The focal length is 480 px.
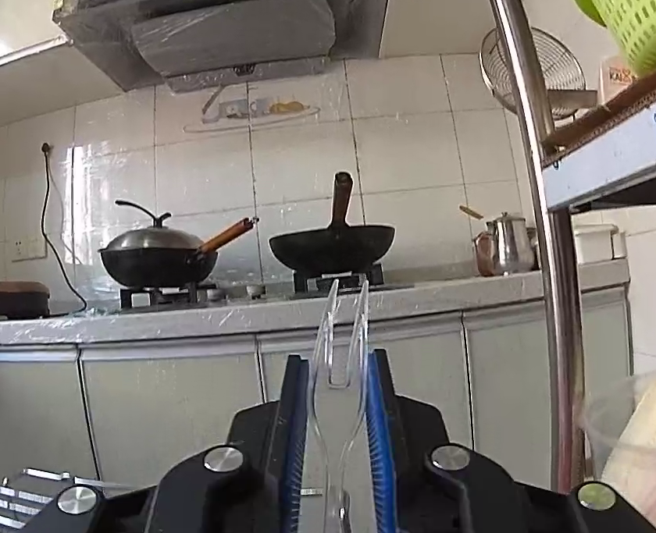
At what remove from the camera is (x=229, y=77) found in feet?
4.956

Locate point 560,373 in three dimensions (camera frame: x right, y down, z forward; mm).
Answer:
(231, 109, 433)

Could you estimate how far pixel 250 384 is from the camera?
2.987ft

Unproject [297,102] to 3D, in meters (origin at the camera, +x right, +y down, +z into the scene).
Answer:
(-0.103, -0.540, 1.527)

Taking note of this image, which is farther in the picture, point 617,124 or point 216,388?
point 216,388

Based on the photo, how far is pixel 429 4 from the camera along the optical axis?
1196mm

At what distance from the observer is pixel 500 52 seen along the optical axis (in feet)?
1.612

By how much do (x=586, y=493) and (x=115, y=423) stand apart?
3.342 feet

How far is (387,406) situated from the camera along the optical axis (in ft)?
0.327

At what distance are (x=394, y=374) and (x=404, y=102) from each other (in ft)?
3.205

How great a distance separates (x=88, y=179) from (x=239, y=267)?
0.643 metres

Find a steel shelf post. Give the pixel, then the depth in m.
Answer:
(552, 275), 0.440 m

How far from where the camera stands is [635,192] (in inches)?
15.60

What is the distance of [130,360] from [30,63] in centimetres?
99.7

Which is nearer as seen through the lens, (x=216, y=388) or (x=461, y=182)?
(x=216, y=388)

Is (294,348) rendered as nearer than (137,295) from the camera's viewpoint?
Yes

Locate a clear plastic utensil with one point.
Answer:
(338, 407)

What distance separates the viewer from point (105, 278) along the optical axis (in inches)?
59.25

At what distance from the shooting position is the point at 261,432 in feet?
0.313
